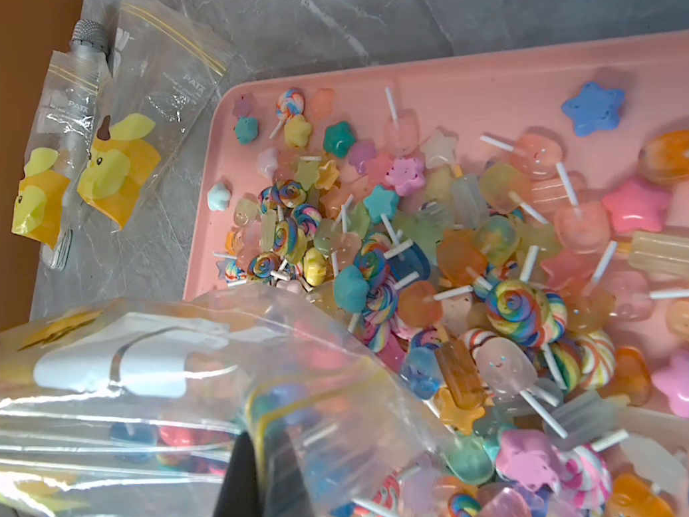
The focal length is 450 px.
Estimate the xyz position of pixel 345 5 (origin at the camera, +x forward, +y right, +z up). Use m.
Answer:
(0.325, 0.000, 0.178)

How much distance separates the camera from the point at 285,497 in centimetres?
7.8

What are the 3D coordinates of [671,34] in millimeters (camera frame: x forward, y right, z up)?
(212, 138, 91)

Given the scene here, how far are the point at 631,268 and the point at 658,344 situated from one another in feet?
0.098

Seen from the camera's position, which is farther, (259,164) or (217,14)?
(217,14)

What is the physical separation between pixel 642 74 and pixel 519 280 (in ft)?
0.338

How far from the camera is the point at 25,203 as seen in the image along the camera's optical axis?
16.87 inches

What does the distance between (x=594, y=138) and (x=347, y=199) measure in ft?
0.453

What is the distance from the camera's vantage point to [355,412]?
0.360 feet

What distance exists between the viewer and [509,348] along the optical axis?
8.53 inches

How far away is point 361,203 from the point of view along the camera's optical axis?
0.948ft

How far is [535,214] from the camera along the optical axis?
241 mm

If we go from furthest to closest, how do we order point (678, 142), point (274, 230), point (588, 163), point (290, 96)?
point (290, 96) → point (274, 230) → point (588, 163) → point (678, 142)

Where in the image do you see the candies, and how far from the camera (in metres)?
(504, 296), 0.227 metres

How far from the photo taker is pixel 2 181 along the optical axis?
58.8cm

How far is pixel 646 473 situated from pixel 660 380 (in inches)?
1.43

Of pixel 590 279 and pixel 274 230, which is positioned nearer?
pixel 590 279

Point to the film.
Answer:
(89, 404)

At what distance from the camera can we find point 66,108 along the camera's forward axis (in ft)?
1.357
